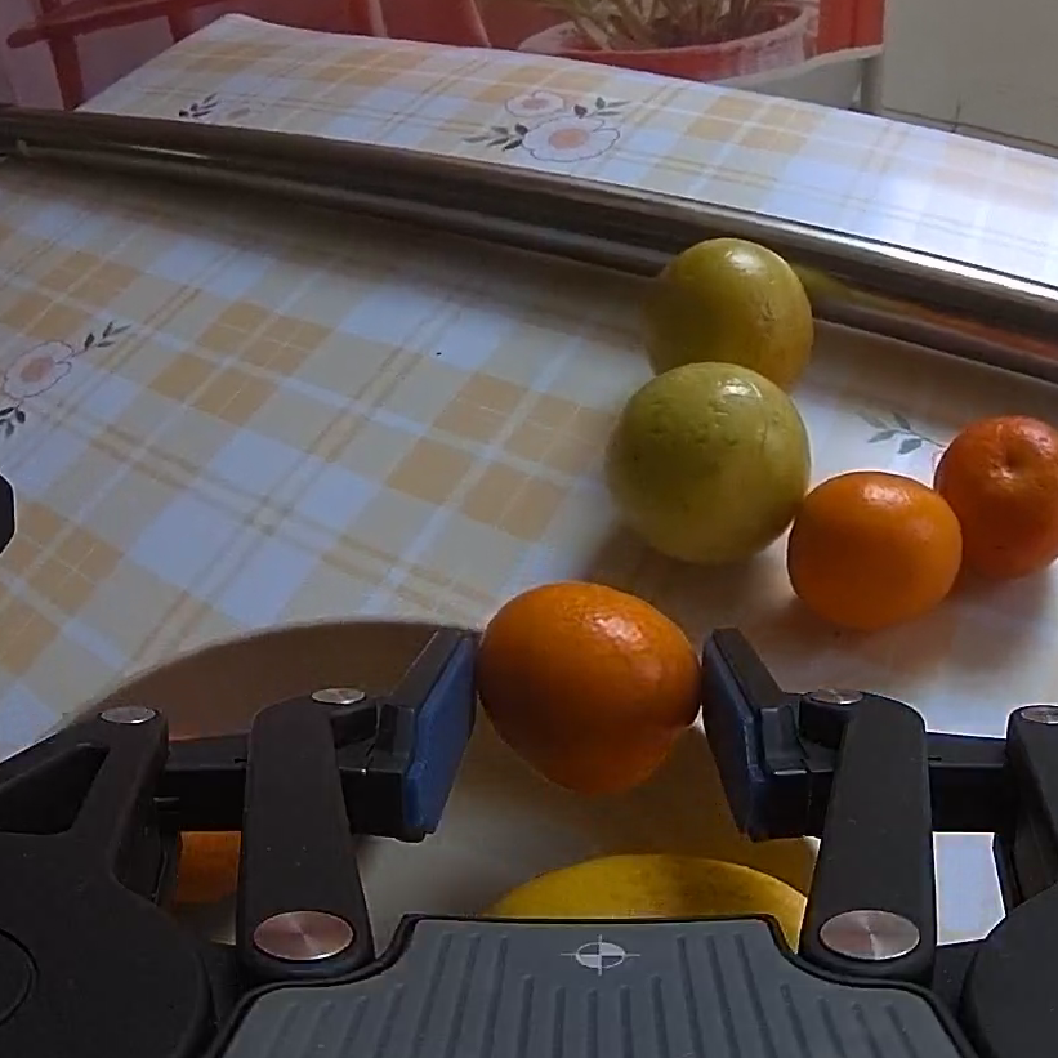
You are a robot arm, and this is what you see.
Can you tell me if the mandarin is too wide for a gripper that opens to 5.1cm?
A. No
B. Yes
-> A.
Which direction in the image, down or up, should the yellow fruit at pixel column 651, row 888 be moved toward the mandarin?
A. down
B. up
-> B.
